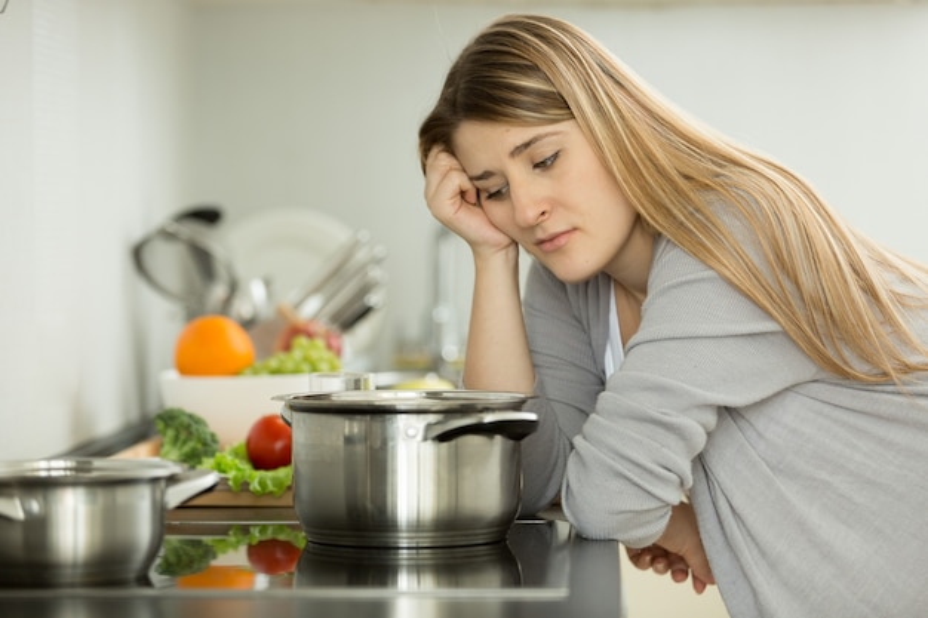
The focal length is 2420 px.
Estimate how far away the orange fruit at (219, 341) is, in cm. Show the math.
Opposite edges: (174, 348), (254, 348)
Physical size ≈ 10.4 cm
Apparent size = 254 − 174 = 80 px
Depth = focal length × physical size ÷ apparent size = 2420 × 10.4 ÷ 80 = 314.6 cm
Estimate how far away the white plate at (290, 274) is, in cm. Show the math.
Opposite edges: (224, 250), (385, 250)
Physical size ≈ 30.1 cm
Apparent size = 385 − 224 = 161 px
Depth = focal length × physical size ÷ apparent size = 2420 × 30.1 ÷ 161 = 452.4 cm
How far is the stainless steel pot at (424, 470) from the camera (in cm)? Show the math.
Opposite edges: (281, 416), (537, 416)
Physical size ≈ 21.5 cm
Apparent size = 537 − 281 = 256 px
Depth = focal length × physical size ÷ apparent size = 2420 × 21.5 ÷ 256 = 203.2 cm
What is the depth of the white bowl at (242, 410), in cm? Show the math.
Opposite edges: (160, 384), (309, 389)
Physical size ≈ 18.7 cm
Apparent size = √((309 − 160)² + (389 − 384)²) = 149 px
Depth = focal length × physical size ÷ apparent size = 2420 × 18.7 ÷ 149 = 303.7 cm
